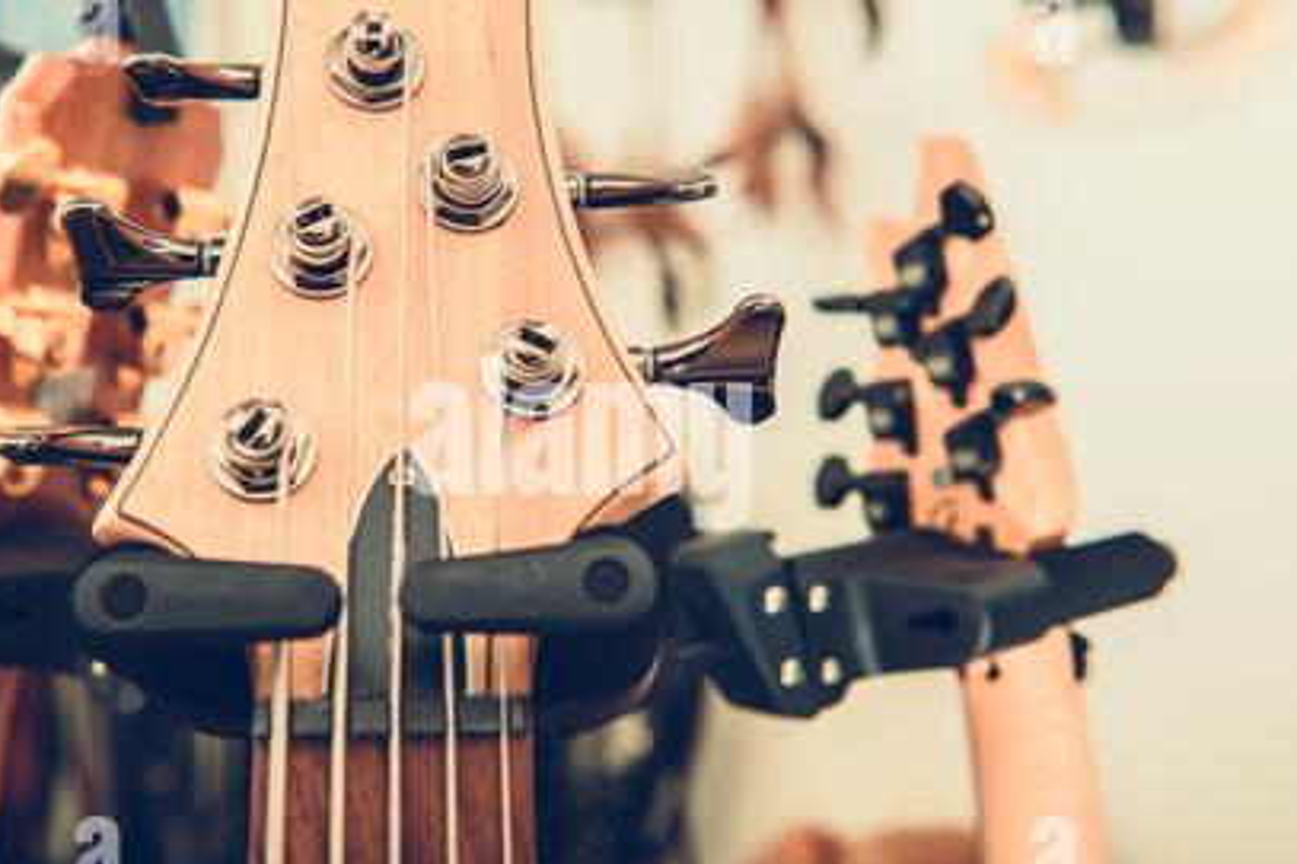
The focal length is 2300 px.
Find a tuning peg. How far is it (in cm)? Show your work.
Location: (129, 256)
Edges: (74, 247), (215, 269)
Span in the image = √((215 − 74)² + (269 − 247)²) = 143 px
Physical span ≈ 2.9 cm
Distance from the camera = focal length × physical span / span in the image = 2300 × 2.9 / 143 = 46.6 cm
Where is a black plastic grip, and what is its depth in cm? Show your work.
Location: (1104, 575)
Edges: (1046, 594), (1174, 556)
Span in the image = √((1174 − 1046)² + (594 − 556)²) = 134 px
Physical span ≈ 3.2 cm
Distance from the camera = focal length × physical span / span in the image = 2300 × 3.2 / 134 = 54.9 cm
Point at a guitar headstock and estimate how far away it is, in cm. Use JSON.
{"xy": [39, 298], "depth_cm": 56.3}
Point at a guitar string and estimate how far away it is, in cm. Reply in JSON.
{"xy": [399, 534], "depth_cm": 46.7}
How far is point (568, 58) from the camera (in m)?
0.695
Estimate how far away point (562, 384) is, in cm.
46.9
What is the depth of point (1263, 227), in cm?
62.2
